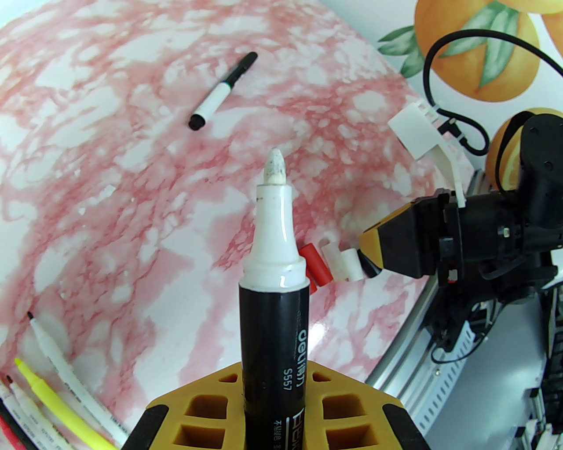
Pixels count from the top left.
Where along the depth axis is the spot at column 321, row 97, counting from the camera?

354 millimetres

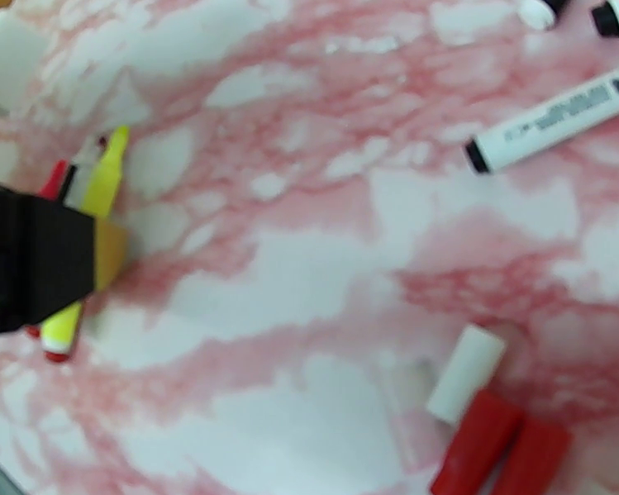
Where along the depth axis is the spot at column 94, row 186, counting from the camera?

305 millimetres

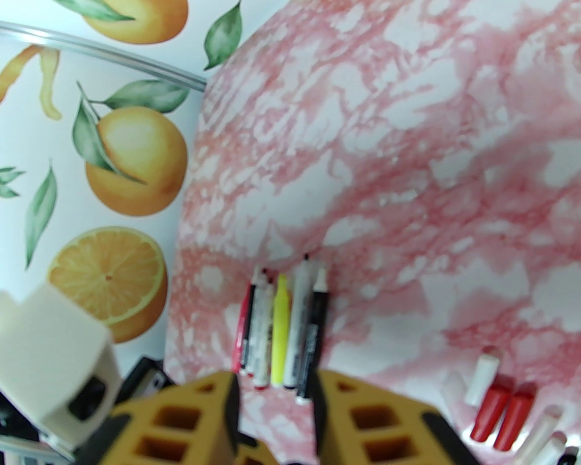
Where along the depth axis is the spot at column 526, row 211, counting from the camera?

175 millimetres

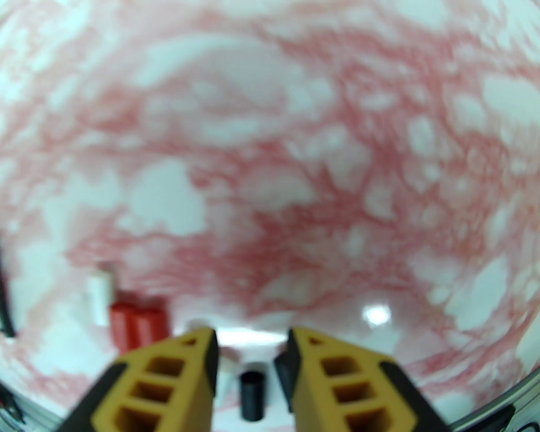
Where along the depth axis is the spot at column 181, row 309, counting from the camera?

141 millimetres

